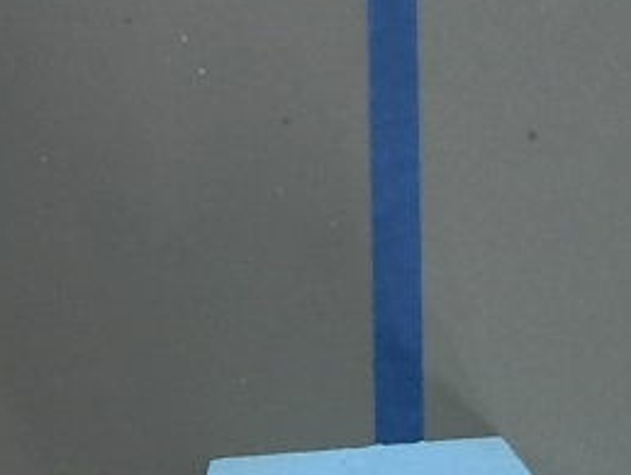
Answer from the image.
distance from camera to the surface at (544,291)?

Maybe 22.7 centimeters.

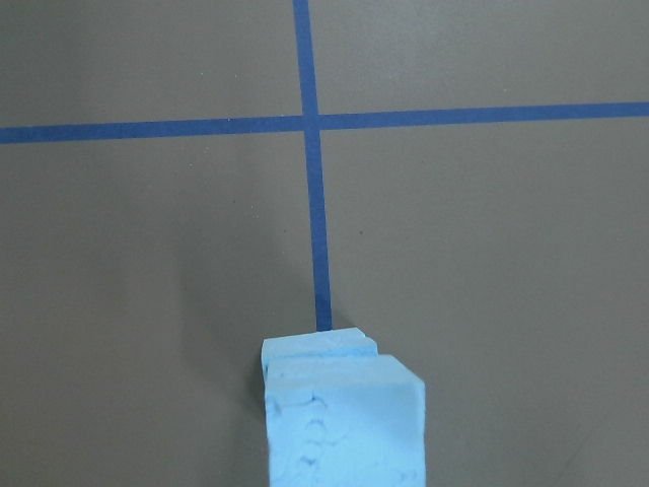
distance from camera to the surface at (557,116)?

Maybe 31.6 centimeters.

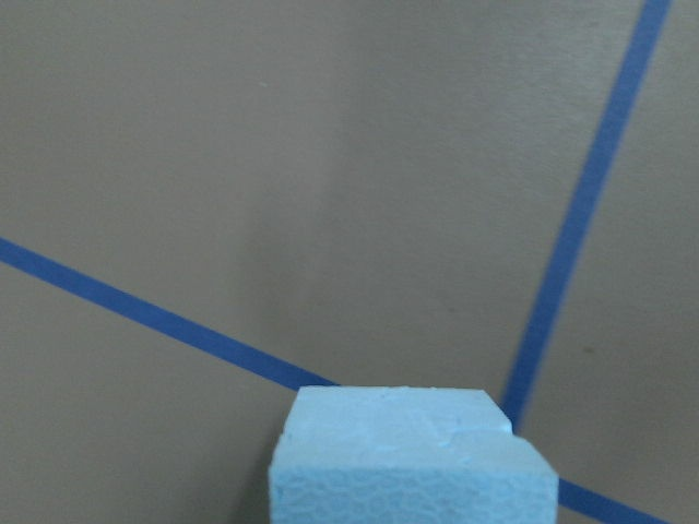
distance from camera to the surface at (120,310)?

Maybe 22.1 centimeters.

